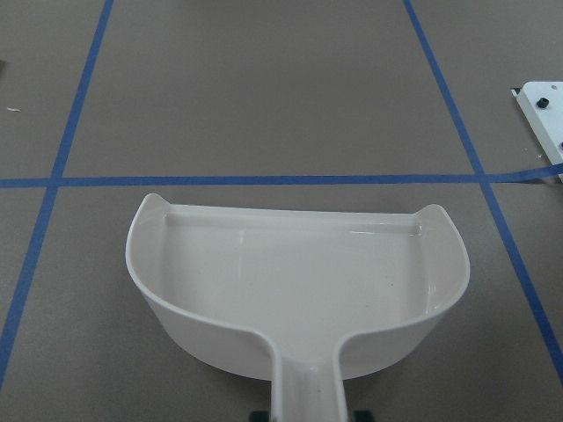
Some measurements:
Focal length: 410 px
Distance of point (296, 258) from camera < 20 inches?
yep
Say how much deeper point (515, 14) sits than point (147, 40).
3 inches
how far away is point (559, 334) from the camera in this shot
12 inches
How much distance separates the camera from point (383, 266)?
13 inches
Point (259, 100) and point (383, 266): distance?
9 inches
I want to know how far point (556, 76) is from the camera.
19 inches
